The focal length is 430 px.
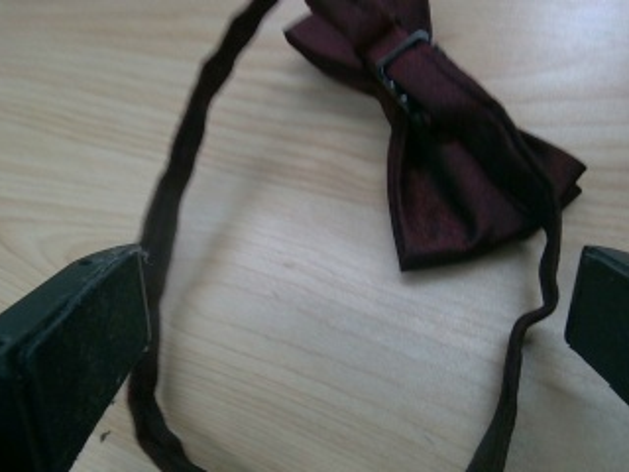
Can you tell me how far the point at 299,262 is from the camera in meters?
0.136

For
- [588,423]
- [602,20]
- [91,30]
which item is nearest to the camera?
[588,423]

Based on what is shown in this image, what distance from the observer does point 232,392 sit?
4.77 inches

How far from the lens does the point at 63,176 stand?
0.582ft

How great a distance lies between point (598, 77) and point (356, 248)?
104mm

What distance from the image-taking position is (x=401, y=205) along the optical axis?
0.128 metres

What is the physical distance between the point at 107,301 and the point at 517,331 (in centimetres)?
9.6

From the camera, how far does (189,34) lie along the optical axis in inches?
8.13

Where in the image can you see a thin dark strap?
[171, 187]

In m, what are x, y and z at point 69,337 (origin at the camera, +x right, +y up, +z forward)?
(-0.037, -0.015, 0.065)

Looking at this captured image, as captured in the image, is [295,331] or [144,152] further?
[144,152]

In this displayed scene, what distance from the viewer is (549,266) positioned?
4.51 inches

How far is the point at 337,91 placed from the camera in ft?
0.548

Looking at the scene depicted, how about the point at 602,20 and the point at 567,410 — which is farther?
the point at 602,20

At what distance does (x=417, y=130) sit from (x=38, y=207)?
0.489 feet

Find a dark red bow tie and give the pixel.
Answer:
[451, 148]

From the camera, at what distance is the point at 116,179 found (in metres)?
0.170

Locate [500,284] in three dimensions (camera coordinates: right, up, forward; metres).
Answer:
(0.052, -0.014, 0.119)

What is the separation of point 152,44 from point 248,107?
75 mm
